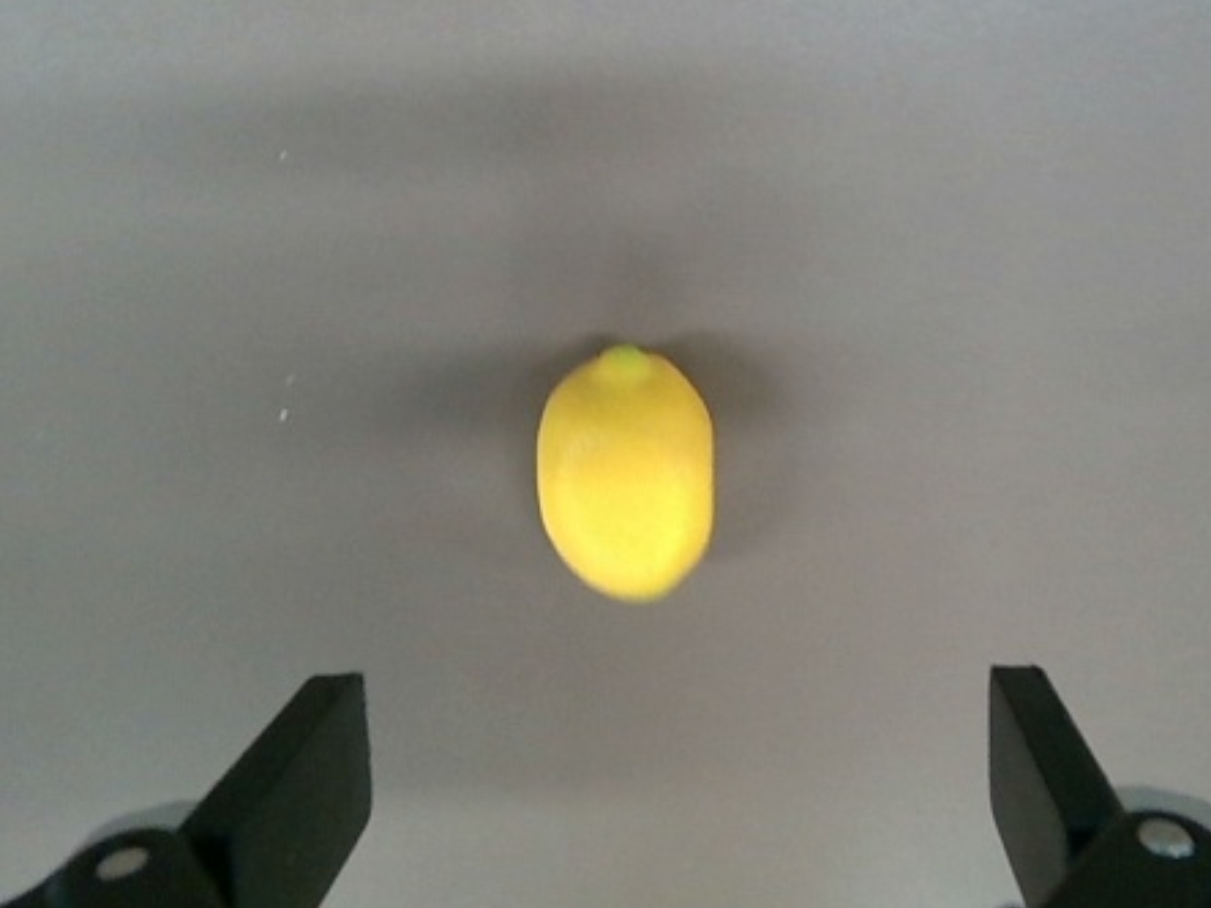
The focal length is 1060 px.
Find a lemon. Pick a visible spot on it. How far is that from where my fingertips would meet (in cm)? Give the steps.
Where the fingertips would meet: at (679, 688), depth ≈ 16.4 cm
Lemon: at (623, 443), depth ≈ 33.7 cm
Forward = object depth − fingertip depth = 33.7 − 16.4 = 17.3 cm
Right of the fingertips ≈ -2.9 cm
Down from the fingertips ≈ -1.6 cm
Distance = √(forward² + right² + down²) = √(17.3² + (-2.9)² + (-1.6)²) = 17.6 cm
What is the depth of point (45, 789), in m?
0.444
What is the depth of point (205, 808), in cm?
11.5
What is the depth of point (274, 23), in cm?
35.1
